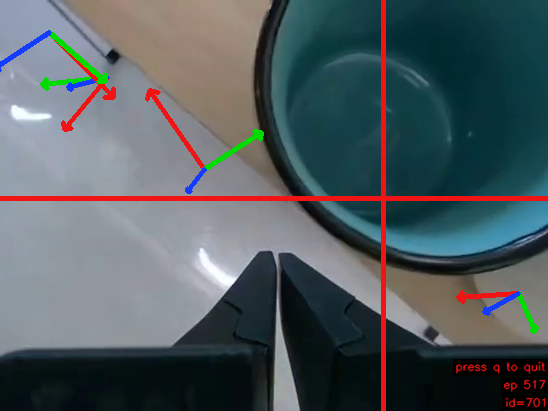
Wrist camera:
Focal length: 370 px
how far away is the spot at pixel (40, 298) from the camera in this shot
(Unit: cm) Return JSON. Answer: {"result_cm": 34.1}
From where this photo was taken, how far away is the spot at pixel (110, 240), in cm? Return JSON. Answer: {"result_cm": 34.6}
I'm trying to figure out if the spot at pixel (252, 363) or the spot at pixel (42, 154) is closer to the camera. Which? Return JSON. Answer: {"result": "spot at pixel (252, 363)"}
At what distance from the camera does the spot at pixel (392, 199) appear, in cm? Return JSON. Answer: {"result_cm": 15.9}
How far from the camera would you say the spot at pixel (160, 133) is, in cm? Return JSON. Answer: {"result_cm": 35.0}
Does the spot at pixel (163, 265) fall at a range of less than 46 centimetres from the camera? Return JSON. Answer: {"result": true}
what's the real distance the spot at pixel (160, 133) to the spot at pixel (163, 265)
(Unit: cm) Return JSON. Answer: {"result_cm": 12.7}
